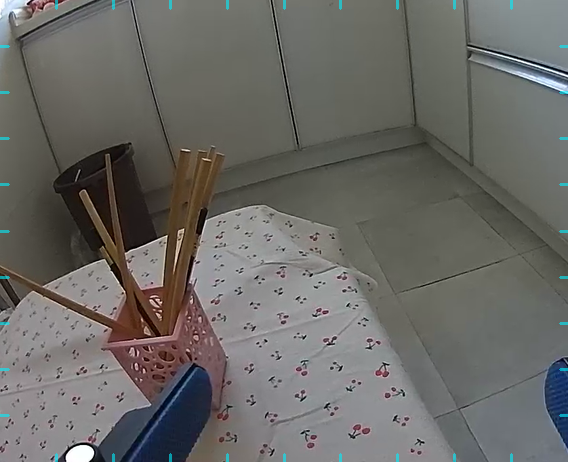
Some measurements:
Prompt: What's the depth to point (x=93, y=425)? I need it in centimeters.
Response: 37.3

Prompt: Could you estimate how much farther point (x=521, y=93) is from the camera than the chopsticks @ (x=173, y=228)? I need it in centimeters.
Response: 36.1

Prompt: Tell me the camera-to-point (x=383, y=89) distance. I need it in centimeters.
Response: 126.3

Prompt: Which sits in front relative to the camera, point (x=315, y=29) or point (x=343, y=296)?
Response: point (x=343, y=296)

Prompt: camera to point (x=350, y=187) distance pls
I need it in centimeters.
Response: 123.3

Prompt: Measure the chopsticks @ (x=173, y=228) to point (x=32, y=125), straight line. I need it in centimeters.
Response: 110.7

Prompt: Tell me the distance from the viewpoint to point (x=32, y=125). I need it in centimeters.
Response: 110.8

